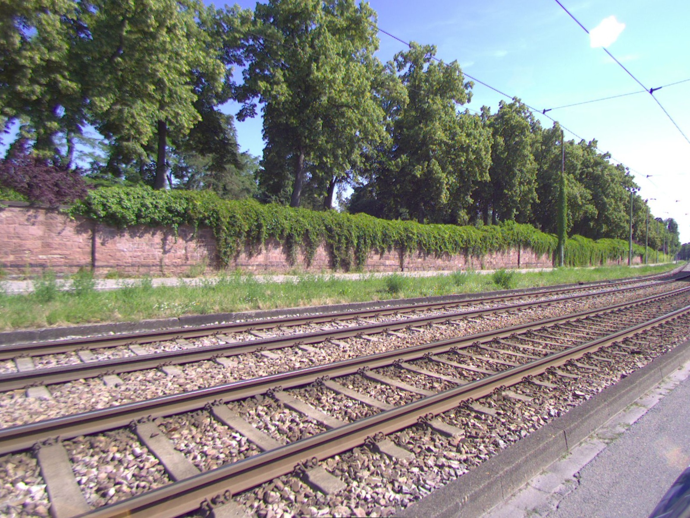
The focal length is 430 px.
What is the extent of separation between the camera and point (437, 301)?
11.5m

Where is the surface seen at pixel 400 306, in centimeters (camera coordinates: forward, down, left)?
(1048, 112, -138)

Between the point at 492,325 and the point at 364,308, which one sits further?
the point at 364,308

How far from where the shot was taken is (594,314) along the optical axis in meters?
10.7

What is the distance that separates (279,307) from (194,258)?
7957mm

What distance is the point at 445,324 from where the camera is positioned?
28.0 feet

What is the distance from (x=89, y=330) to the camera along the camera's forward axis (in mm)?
6791

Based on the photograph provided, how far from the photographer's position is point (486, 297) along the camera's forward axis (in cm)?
1316

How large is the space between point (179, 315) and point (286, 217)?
10.8 metres

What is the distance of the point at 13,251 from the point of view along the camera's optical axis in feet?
40.2

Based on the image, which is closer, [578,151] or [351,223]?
[351,223]

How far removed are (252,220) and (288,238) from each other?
6.53 feet

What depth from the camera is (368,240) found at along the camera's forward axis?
21814 mm

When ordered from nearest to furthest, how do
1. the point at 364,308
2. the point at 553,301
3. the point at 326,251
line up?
the point at 364,308 → the point at 553,301 → the point at 326,251

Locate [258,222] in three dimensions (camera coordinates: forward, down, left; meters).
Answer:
(17.24, -1.43, 3.45)

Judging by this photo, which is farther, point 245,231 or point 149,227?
point 245,231

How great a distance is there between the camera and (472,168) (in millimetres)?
31695

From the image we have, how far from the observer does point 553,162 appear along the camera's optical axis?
45.9m

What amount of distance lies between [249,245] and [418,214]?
60.1ft

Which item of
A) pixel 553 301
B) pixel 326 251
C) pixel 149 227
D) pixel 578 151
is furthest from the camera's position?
pixel 578 151

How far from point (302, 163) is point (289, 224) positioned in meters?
4.12

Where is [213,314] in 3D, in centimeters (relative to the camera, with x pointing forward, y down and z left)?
(808, 99, 245)

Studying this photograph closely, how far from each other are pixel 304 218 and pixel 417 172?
1118cm
